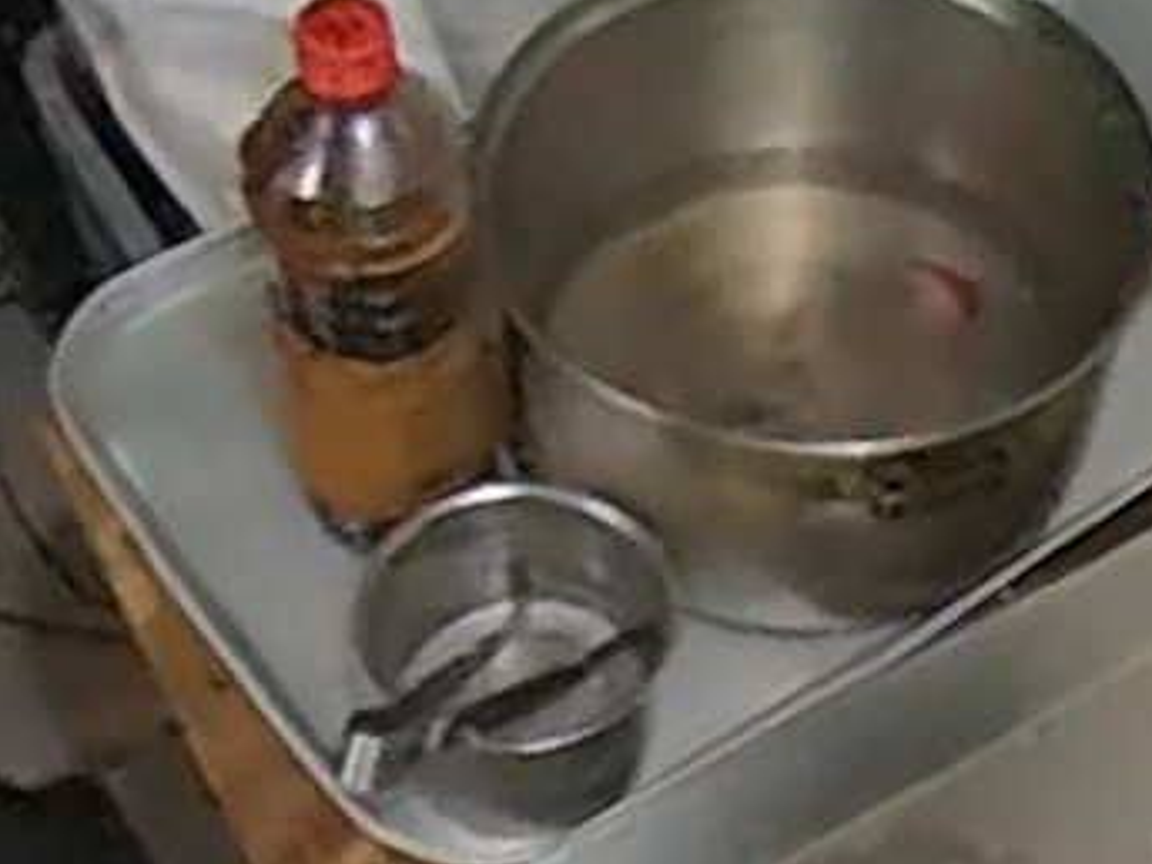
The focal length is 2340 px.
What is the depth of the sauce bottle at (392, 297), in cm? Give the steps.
Edges: (317, 0), (413, 514)
Physical size ≈ 20.1 cm
Size in the image = √((413 - 317)² + (514 - 0)²) = 523 px
Distance = focal length · physical size / size in the image = 2340 · 20.1 / 523 = 89.9 cm
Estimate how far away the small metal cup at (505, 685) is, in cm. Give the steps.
Edges: (505, 479), (505, 845)
Physical size ≈ 14.3 cm
Size in the image = 845 - 479 = 366 px
Distance = focal length · physical size / size in the image = 2340 · 14.3 / 366 = 91.4 cm
